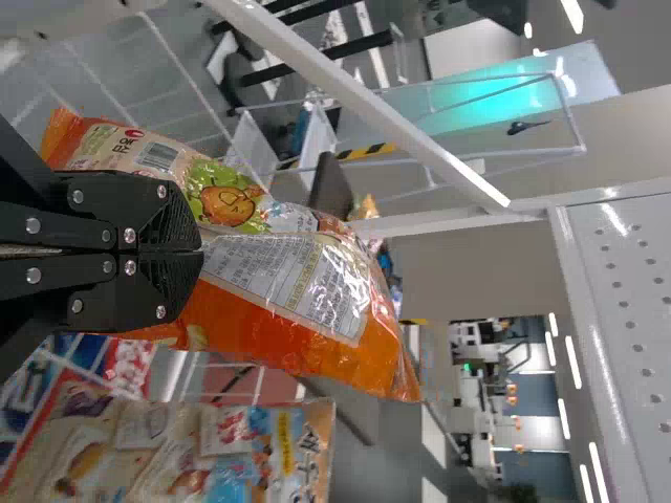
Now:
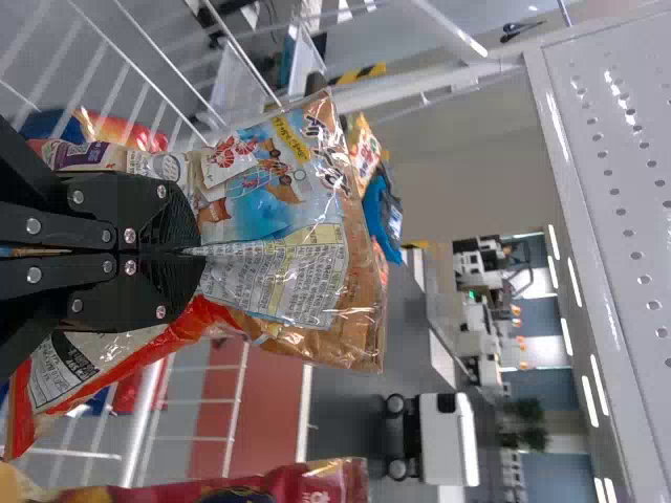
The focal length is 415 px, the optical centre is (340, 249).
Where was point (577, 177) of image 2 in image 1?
[609, 370]
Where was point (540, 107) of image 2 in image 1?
[566, 276]
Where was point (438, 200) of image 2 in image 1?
[440, 280]
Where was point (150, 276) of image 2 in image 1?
on the gripper
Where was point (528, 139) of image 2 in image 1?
[532, 229]
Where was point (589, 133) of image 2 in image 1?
[621, 317]
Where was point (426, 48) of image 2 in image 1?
[435, 132]
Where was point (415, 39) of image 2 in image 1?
[425, 123]
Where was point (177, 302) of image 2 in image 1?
on the gripper
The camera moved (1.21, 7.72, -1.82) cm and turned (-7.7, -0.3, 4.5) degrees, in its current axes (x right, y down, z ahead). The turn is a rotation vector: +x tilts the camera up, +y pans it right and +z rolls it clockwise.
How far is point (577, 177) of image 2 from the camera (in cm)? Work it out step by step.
Same point in image 1: (609, 370)
Lens distortion: small
Corrected for the turn = (609, 370) rotated by (7.7, 0.3, -4.5) degrees = (611, 291)
Shift in y = 291 - 177 = 114 px
Pixels from centre = 291 - 249 = 42 px
Depth = (focal length * move down - pixels from centre * move ahead) / shift = (415 * 7.72 - 42 * (-1.82)) / 114 = (3203.8 - (-76.44)) / 114 = 3280.24 / 114 = 28.8 cm
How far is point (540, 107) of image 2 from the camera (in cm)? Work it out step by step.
Same point in image 1: (566, 276)
Lens distortion: small
Corrected for the turn = (566, 276) rotated by (7.7, 0.3, -4.5) degrees = (569, 202)
Shift in y = 202 - 107 = 95 px
Pixels from centre = 202 - 249 = -47 px
Depth = (focal length * move down - pixels from centre * move ahead) / shift = (415 * 7.72 - (-47) * (-1.82)) / 95 = (3203.8 - 85.54) / 95 = 3118.26 / 95 = 32.8 cm
